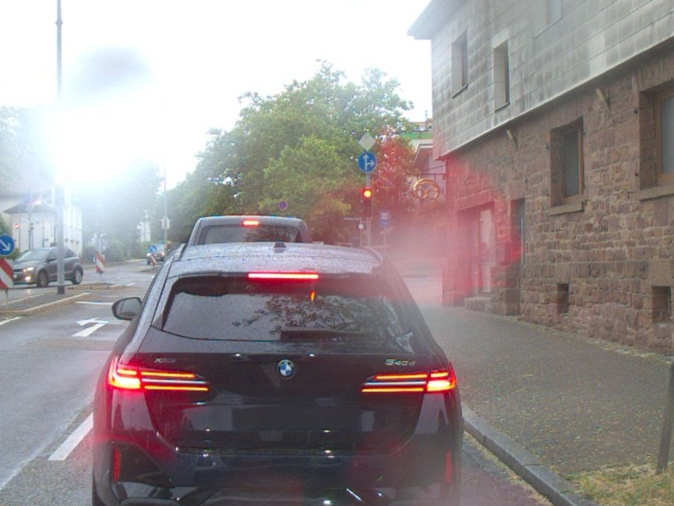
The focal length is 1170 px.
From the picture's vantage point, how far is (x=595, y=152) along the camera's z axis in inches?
680

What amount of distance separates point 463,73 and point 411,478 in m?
20.7

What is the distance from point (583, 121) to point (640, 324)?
13.6 feet

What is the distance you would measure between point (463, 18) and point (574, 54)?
7.25 meters

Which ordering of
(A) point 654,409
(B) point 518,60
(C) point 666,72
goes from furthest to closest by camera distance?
(B) point 518,60, (C) point 666,72, (A) point 654,409

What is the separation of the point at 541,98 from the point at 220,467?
1462 centimetres

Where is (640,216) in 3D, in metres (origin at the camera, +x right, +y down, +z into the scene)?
(3.98, -0.45, 15.53)

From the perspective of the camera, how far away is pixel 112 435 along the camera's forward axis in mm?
5230

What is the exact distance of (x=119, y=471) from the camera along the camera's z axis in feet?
16.9

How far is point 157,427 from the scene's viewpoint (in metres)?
5.25

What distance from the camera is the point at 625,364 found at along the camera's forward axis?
13.4 meters

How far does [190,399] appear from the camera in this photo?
5.23 metres

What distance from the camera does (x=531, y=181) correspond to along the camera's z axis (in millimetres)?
20576

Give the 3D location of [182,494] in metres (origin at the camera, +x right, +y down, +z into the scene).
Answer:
(-0.70, 1.03, 5.24)

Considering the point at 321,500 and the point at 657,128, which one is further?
the point at 657,128

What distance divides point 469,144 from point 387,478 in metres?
20.1

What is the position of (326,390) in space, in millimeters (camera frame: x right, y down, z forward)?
(-49, 588, 5295)

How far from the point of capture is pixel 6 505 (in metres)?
5.11

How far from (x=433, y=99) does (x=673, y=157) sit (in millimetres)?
12416

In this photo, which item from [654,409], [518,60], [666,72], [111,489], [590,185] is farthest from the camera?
[518,60]

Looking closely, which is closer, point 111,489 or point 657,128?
point 111,489

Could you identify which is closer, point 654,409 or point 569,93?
point 654,409

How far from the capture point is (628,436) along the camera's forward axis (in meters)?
8.71
